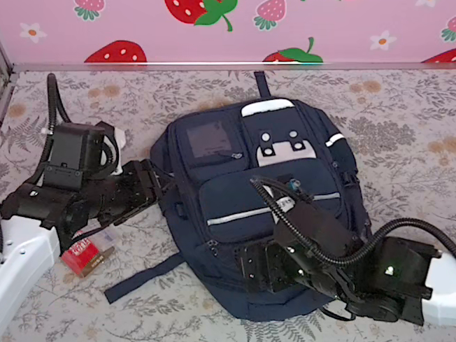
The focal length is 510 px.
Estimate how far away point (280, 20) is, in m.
1.19
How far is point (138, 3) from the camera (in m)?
1.15
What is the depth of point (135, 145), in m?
1.10
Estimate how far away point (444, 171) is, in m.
1.06
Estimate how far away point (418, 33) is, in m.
1.21
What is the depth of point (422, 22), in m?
1.18
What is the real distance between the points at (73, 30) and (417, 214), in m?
0.85
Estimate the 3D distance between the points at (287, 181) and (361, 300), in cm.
18.0
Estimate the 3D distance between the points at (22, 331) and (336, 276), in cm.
58.0
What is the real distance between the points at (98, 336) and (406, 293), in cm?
54.8
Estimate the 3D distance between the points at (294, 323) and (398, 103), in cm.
57.4
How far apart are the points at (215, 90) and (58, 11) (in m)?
0.40
